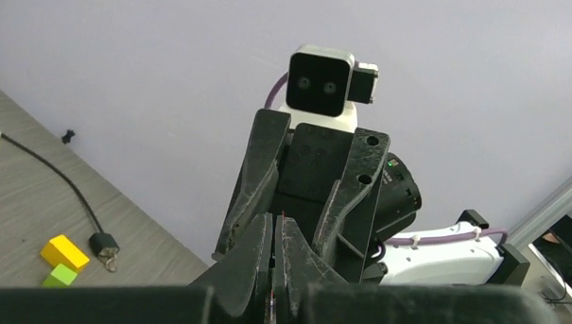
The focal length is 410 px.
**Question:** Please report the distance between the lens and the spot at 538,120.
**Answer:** It's 71.9 cm away.

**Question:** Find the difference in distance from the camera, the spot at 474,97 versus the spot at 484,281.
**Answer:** I'd say 25.1 cm.

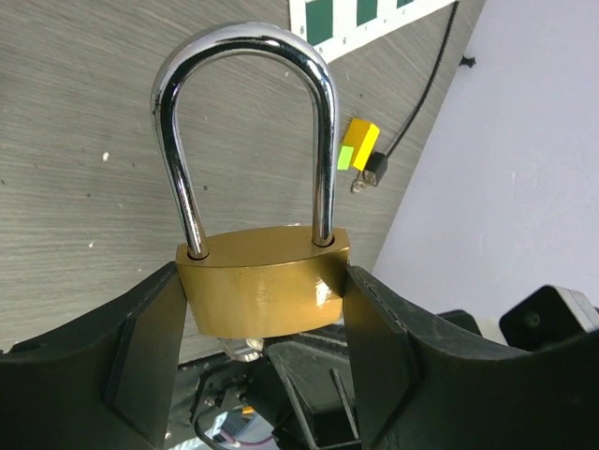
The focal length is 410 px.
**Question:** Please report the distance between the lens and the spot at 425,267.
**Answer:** It's 70.0 cm away.

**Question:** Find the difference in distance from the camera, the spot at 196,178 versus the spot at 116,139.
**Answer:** I'd say 6.5 cm.

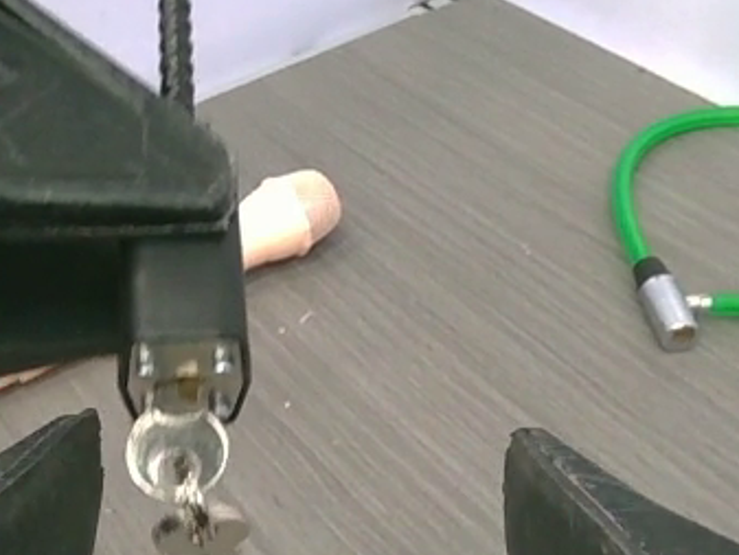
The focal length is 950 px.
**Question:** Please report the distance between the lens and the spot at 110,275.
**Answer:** It's 16.6 cm away.

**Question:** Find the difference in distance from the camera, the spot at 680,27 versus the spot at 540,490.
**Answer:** I'd say 62.0 cm.

